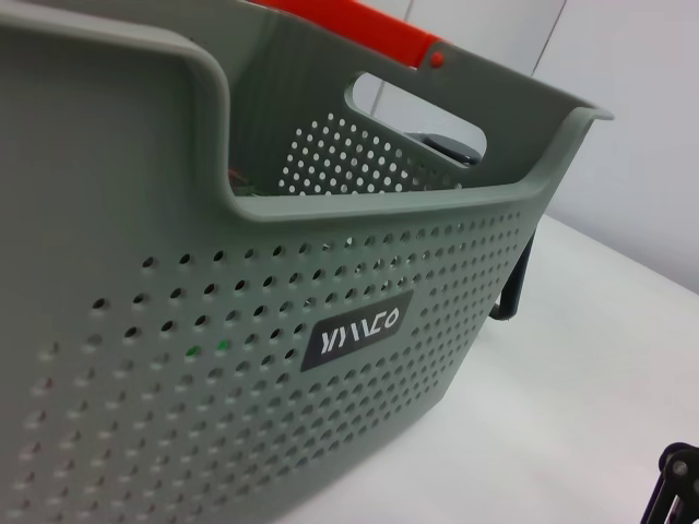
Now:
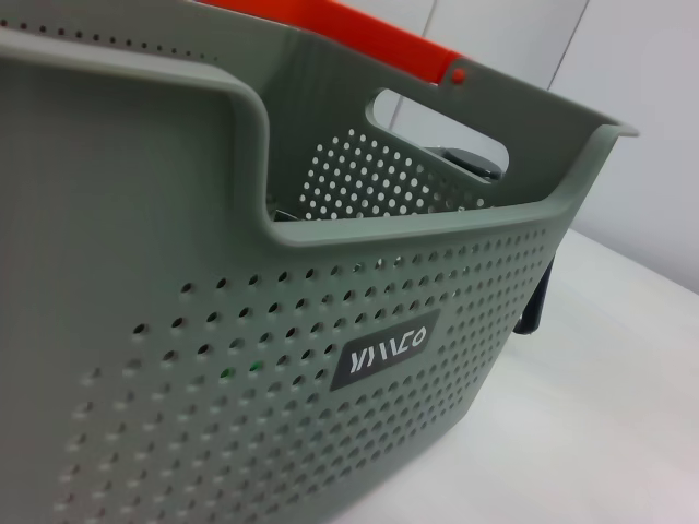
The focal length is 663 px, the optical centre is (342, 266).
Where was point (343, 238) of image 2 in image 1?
[310, 214]
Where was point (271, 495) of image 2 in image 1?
[241, 476]
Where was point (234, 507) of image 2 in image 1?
[203, 487]
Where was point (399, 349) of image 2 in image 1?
[371, 330]
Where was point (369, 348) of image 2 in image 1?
[340, 329]
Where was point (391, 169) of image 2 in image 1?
[370, 154]
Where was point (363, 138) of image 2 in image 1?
[342, 122]
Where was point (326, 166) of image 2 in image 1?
[305, 151]
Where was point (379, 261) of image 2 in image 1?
[349, 240]
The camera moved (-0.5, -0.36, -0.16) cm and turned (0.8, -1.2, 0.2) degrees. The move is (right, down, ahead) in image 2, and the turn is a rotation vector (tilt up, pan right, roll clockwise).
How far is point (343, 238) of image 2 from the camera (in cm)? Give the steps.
Match in image 1: (310, 214)
Lens distortion: small
With the camera's turn undone = (310, 214) rotated by (-0.8, 1.2, -0.2) degrees = (324, 223)
Parallax in x = 324 − 343 = -19 px
Pixels from centre = 324 − 342 = -18 px
Depth = (focal length × move right − pixels from centre × move ahead) / parallax = (663 × (-0.5) − (-18) × (-0.16)) / (-19) = (-331.5 − 2.88) / (-19) = -334.38 / (-19) = 17.6 cm
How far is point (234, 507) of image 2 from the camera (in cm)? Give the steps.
Match in image 1: (203, 487)
Lens distortion: small
With the camera's turn undone = (203, 487) rotated by (-0.8, 1.2, -0.2) degrees = (218, 497)
Parallax in x = 218 − 234 = -16 px
Pixels from centre = 218 − 342 = -124 px
Depth = (focal length × move right − pixels from centre × move ahead) / parallax = (663 × (-0.5) − (-124) × (-0.16)) / (-16) = (-331.5 − 19.84) / (-16) = -351.34 / (-16) = 22.0 cm
